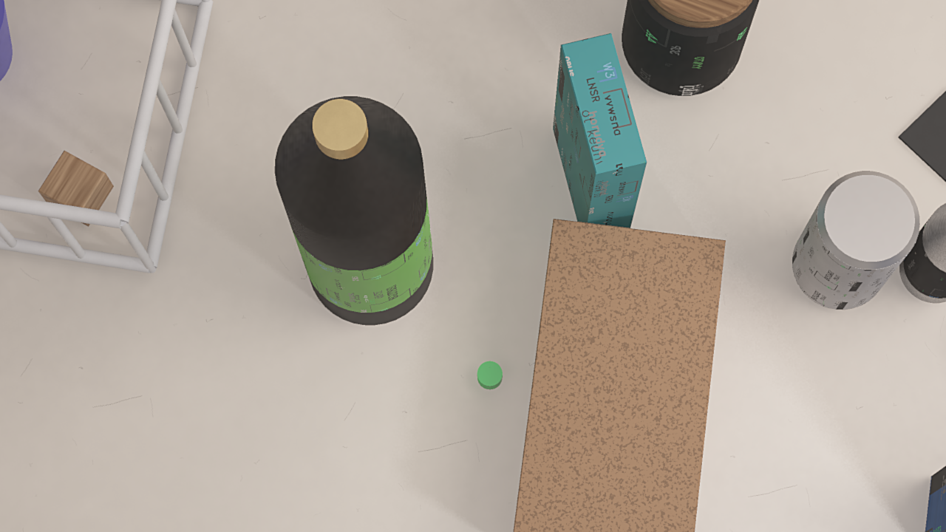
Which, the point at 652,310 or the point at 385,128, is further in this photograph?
the point at 652,310

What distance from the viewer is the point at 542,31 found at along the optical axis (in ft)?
4.87

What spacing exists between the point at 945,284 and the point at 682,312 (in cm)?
17.9

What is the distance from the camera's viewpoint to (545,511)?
1335 mm

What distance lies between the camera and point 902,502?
4.586ft

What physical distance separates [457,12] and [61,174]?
12.03 inches

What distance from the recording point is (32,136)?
1.47 m

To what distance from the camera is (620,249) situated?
4.522 ft

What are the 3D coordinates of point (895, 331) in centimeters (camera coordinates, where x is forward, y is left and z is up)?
(142.7, -29.3, -4.5)

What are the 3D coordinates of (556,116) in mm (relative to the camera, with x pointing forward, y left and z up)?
(1419, -58, 103)

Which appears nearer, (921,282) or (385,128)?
(385,128)

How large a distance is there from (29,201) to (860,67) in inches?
23.27

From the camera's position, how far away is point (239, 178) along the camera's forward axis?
1.46 meters

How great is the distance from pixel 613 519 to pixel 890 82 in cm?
38.7

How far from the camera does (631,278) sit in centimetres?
137.3

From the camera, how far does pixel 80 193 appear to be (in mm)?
1421

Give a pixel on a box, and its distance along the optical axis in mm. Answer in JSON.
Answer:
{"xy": [597, 133], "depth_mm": 1285}

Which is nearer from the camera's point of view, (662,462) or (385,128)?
(385,128)

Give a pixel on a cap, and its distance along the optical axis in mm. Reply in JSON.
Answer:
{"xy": [489, 374], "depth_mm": 1408}
